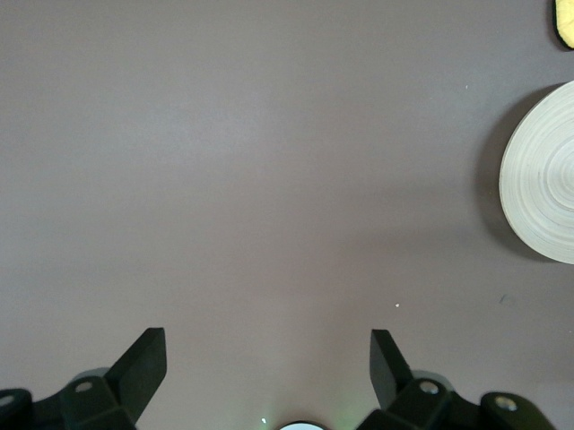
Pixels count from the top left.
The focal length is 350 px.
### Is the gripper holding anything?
No, there is nothing between its fingers.

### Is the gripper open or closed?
It's open.

### Say which is nearer to the lens: the spot at pixel <208, 307> or the spot seen at <543, 175>. Reply in plain English.
I'd say the spot seen at <543, 175>.

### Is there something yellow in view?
Yes, in the top right corner.

